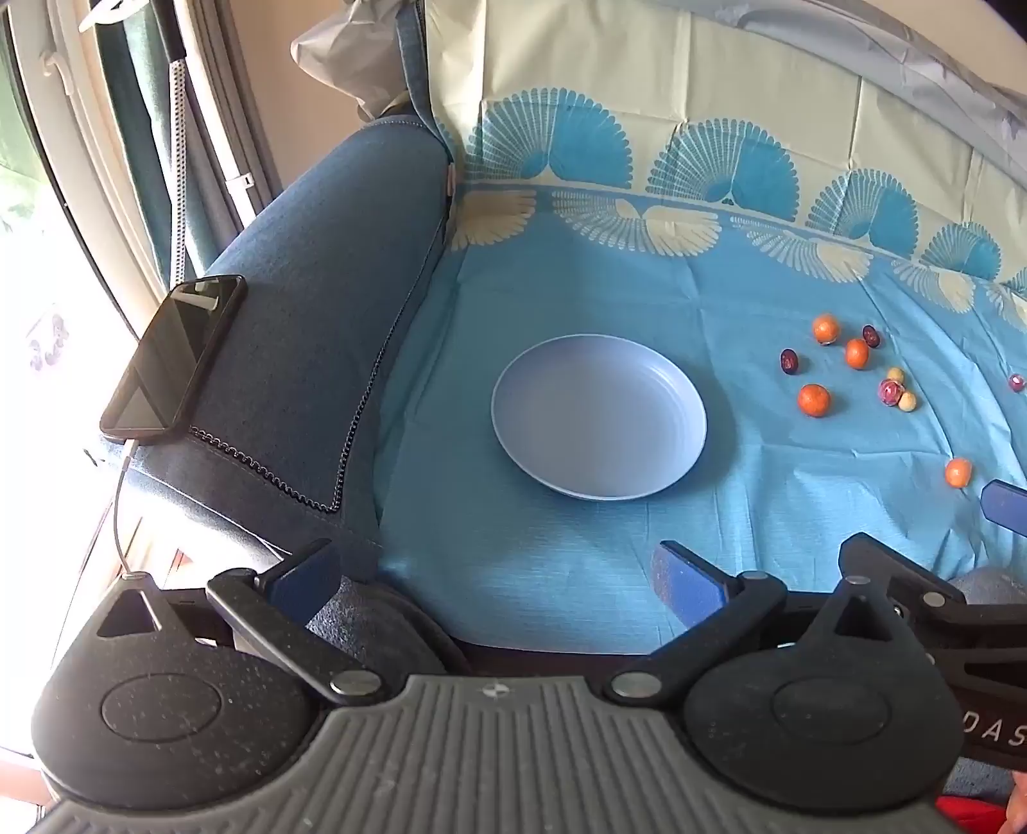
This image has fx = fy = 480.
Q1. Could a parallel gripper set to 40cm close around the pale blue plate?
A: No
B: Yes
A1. B: Yes

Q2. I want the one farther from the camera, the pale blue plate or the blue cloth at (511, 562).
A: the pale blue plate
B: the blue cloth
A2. A: the pale blue plate

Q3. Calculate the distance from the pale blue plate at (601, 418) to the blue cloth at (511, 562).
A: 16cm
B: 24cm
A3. A: 16cm

